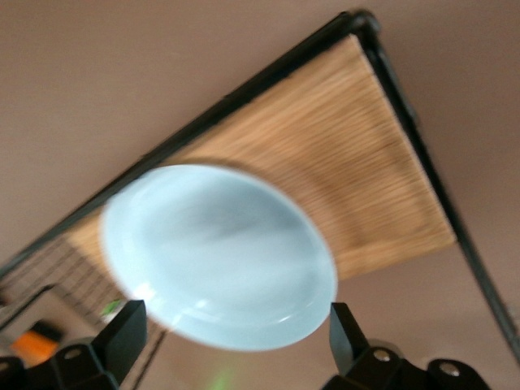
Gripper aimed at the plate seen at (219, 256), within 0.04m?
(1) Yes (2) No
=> (1) Yes
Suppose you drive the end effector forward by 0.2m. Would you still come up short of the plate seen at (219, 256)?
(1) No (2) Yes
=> (1) No
